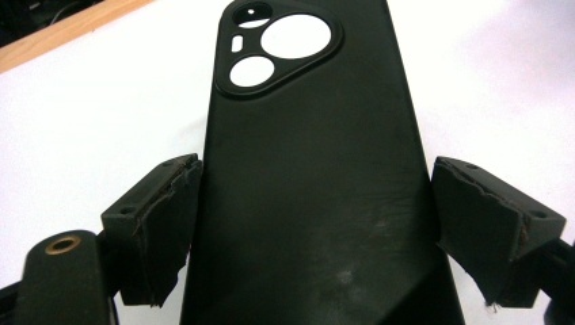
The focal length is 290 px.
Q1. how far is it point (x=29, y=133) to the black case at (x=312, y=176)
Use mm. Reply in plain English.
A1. I'd say 266mm.

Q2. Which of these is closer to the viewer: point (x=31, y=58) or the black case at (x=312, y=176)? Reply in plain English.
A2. I'd say the black case at (x=312, y=176).

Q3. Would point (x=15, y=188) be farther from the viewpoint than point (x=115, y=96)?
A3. No

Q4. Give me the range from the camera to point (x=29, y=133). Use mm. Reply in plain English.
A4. 235mm from the camera.

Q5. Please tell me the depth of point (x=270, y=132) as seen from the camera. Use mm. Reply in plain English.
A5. Roughly 88mm.

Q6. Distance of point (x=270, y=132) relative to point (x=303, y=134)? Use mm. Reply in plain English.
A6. The distance is about 10mm.

